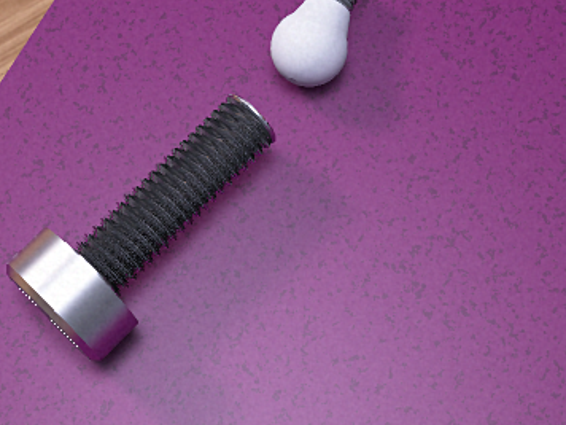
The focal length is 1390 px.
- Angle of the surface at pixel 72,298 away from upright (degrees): 73°
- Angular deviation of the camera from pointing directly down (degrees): 15°
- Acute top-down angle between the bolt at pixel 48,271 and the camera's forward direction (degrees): 43°
